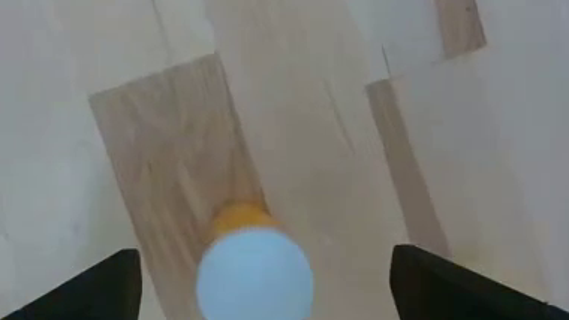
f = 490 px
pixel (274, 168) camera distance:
17 centimetres
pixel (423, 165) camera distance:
18 centimetres
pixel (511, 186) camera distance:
18 centimetres
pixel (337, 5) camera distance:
17 centimetres
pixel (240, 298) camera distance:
11 centimetres
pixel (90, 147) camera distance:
16 centimetres
